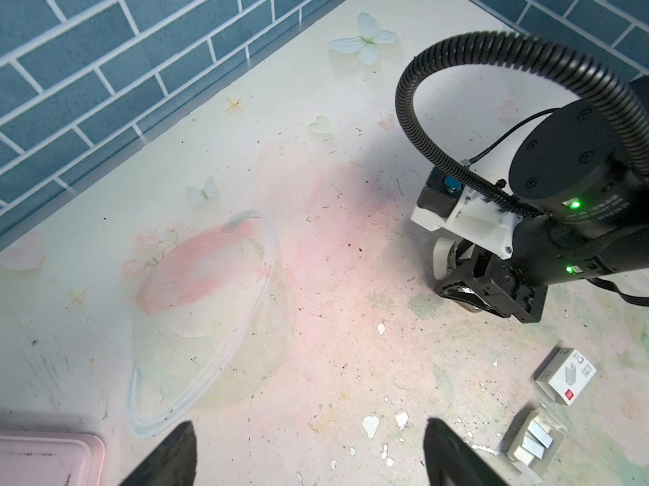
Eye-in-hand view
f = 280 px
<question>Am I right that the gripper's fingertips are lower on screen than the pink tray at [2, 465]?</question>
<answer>no</answer>
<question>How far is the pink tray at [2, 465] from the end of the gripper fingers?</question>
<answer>14.3 in</answer>
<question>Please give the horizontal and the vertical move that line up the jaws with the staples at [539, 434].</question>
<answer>10.0 in right; 7.9 in down</answer>
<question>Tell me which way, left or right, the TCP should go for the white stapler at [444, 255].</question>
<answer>right</answer>
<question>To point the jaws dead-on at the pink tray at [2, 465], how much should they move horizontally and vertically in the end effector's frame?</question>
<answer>11.4 in left; 7.5 in down</answer>
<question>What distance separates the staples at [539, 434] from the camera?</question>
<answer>12.1 in</answer>
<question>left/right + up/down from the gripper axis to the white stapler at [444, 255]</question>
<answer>6.2 in right; 1.7 in down</answer>
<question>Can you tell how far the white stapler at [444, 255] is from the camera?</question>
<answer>12.6 in</answer>
